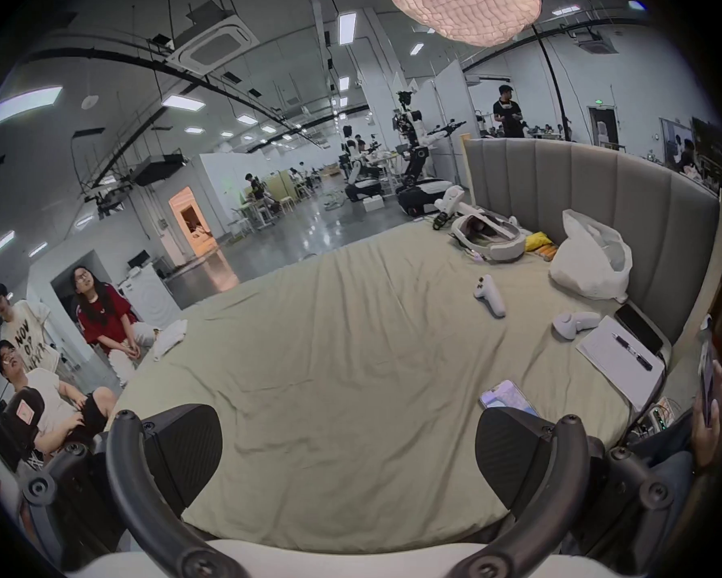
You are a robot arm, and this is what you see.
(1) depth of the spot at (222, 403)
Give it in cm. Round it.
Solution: 48 cm.
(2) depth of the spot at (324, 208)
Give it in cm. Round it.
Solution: 476 cm.
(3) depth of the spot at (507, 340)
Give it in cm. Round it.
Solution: 42 cm.
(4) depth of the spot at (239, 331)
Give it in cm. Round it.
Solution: 76 cm.
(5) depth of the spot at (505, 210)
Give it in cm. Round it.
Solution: 83 cm.
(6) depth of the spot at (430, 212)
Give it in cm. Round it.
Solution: 255 cm.
